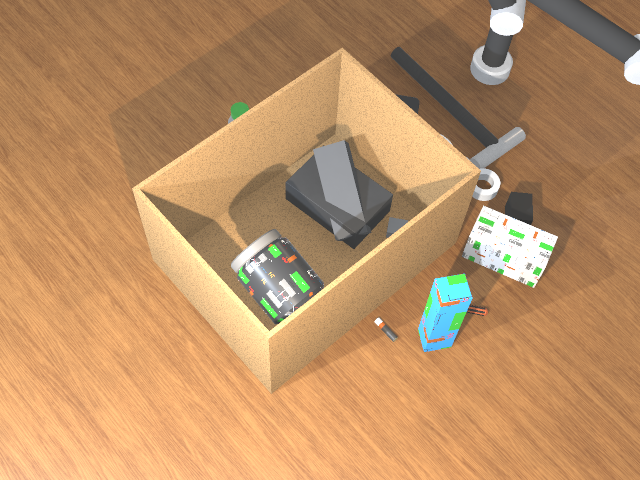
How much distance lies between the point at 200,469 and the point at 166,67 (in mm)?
747

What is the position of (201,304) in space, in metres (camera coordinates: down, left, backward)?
(0.098, 0.181, -1.347)

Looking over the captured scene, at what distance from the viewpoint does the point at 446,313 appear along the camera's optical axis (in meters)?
1.251

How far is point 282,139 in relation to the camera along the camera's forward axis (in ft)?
4.727

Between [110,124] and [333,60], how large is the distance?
442mm

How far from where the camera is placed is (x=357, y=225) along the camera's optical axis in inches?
55.70

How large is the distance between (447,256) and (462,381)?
21.6 cm

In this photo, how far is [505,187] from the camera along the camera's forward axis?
1.527 m

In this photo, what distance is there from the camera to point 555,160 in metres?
1.557

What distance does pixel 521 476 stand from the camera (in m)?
1.289

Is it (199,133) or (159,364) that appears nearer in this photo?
(159,364)

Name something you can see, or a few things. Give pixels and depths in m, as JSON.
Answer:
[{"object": "box", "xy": [509, 246], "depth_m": 1.385}, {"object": "hammer", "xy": [461, 113], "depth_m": 1.570}]

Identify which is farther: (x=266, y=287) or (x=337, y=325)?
(x=337, y=325)

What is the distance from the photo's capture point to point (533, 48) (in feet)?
5.508

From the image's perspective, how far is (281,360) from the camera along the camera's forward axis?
49.25 inches

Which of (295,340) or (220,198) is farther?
(220,198)

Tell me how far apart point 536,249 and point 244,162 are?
1.575 ft

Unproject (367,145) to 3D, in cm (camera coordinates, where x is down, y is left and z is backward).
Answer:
(-16.0, -8.0, -149.5)
